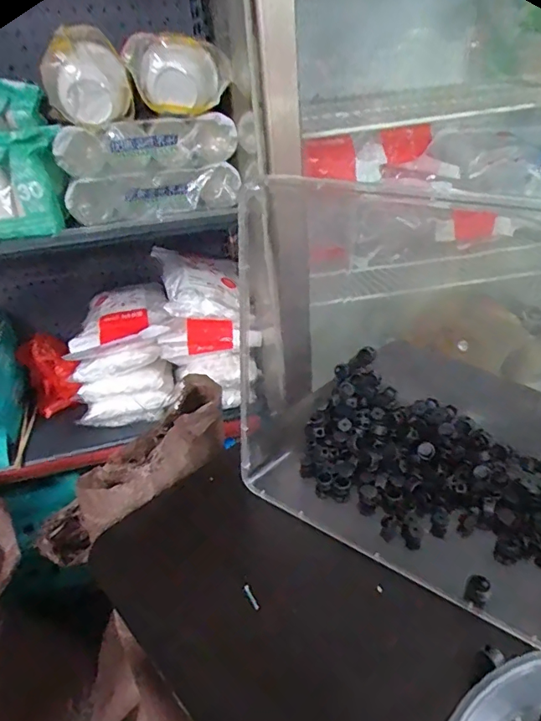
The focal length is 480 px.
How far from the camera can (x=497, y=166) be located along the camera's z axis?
3.000 feet

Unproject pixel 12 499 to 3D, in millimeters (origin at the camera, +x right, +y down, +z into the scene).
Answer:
(-521, 281, 977)

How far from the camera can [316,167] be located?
77.7cm

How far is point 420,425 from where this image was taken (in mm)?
497

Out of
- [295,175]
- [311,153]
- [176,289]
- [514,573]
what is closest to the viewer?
[514,573]

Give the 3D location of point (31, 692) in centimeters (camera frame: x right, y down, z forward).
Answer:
(-42.3, 58.8, 85.7)

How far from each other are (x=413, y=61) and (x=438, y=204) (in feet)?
1.390

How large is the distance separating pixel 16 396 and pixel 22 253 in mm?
391

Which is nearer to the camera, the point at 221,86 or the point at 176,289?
the point at 221,86

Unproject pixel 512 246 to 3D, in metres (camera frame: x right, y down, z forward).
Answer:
(0.506, -0.238, 1.011)

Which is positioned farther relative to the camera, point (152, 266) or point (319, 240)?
point (152, 266)

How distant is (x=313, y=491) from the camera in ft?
1.623

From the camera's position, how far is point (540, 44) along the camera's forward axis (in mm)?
886

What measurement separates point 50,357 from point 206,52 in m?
0.647

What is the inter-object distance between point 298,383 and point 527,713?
542 millimetres

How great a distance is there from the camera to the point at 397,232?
932mm

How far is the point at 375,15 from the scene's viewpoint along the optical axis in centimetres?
102.4

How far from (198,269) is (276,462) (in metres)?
0.545

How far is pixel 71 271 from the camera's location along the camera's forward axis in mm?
1060

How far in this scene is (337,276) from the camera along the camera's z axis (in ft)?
3.066

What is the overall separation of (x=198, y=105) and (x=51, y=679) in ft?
3.399

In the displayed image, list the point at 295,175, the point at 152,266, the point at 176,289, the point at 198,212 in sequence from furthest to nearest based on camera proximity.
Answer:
the point at 152,266 → the point at 176,289 → the point at 198,212 → the point at 295,175

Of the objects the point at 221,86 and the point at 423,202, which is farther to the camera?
the point at 423,202
